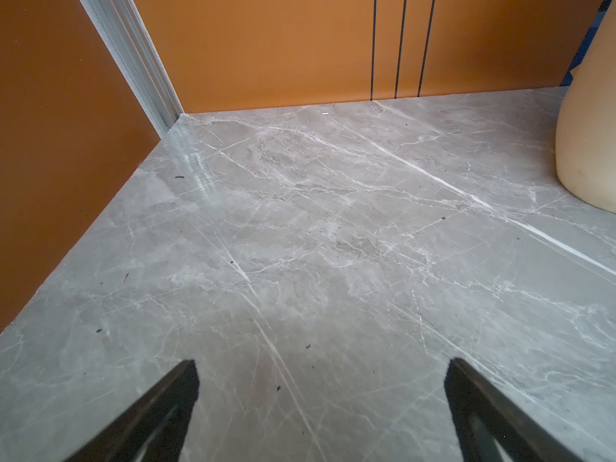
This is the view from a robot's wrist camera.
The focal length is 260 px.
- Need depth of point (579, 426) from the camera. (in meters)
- Depth: 0.125 m.
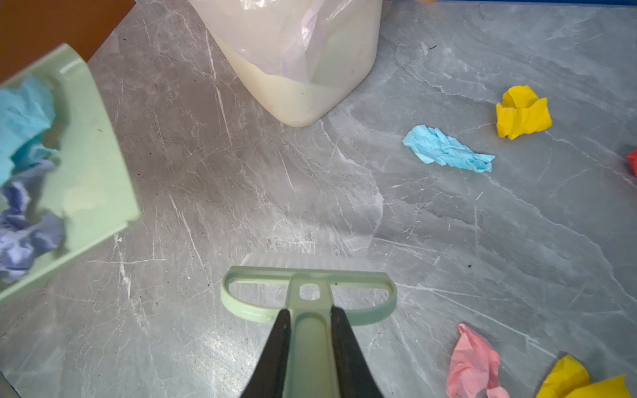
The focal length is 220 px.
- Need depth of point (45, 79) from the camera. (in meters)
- Depth: 0.153 m.
